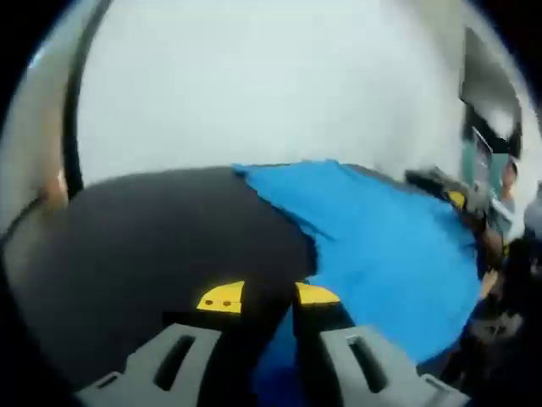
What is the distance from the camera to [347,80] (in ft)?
2.030

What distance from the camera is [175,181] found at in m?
0.406

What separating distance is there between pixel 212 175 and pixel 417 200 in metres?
0.592

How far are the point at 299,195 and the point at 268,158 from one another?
0.342 m

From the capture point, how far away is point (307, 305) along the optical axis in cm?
8.1

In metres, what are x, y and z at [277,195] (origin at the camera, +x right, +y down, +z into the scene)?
(0.005, -0.016, 0.353)

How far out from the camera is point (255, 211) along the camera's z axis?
30.0 centimetres

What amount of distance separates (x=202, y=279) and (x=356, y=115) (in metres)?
0.887

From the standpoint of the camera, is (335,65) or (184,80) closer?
(184,80)

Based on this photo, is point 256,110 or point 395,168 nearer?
point 256,110

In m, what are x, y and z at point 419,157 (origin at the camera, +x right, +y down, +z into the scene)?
(1.321, -0.422, 1.201)

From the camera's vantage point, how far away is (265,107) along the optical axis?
557 mm

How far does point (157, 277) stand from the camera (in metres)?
0.146

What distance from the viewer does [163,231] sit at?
221 millimetres

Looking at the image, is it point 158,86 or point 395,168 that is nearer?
point 158,86

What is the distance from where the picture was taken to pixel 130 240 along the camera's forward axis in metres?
0.187

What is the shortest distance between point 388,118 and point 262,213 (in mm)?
1019
